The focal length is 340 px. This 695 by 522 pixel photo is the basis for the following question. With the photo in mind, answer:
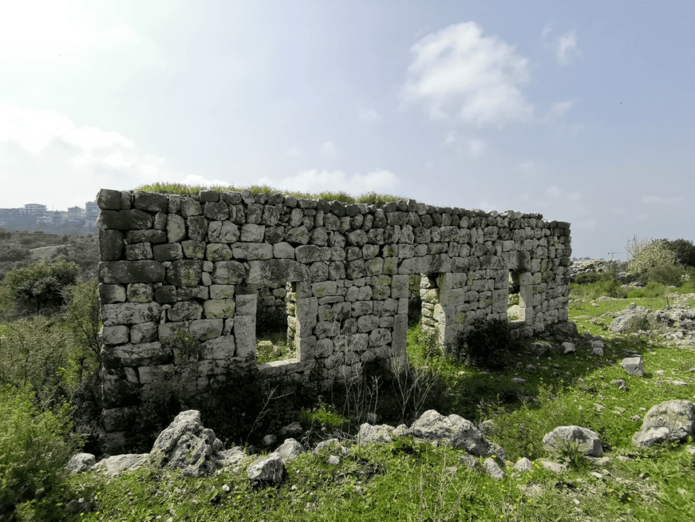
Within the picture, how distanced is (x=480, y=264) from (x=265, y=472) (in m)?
7.09

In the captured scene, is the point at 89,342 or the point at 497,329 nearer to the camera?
the point at 89,342

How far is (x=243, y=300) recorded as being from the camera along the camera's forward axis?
569 cm

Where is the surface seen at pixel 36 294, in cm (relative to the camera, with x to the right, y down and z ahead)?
(-1296, 140, 1416)

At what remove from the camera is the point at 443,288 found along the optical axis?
8.09 meters

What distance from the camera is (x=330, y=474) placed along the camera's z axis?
3549 millimetres

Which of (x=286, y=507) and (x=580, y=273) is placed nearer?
(x=286, y=507)

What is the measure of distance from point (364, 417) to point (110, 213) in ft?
16.3

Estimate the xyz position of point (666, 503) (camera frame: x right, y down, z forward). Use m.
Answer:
(3.04, 2.30, 3.24)

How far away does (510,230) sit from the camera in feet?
30.6

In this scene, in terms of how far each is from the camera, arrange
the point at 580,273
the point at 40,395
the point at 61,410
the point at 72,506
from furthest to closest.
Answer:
the point at 580,273 → the point at 40,395 → the point at 61,410 → the point at 72,506

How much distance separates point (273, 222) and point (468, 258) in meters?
5.04

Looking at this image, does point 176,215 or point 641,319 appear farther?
point 641,319

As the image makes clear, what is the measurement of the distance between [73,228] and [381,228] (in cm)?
7952

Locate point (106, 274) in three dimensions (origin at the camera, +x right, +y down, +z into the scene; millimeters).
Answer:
(-3358, 194, 4746)

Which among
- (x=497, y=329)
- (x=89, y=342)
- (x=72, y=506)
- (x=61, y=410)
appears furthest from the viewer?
(x=497, y=329)

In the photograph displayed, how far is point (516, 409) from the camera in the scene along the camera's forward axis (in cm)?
582

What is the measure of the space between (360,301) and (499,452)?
345cm

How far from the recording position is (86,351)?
19.8 feet

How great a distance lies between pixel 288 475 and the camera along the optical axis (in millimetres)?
3500

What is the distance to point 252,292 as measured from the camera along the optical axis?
5773 mm

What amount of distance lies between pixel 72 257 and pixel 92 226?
47.7 metres

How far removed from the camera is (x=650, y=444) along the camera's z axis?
168 inches
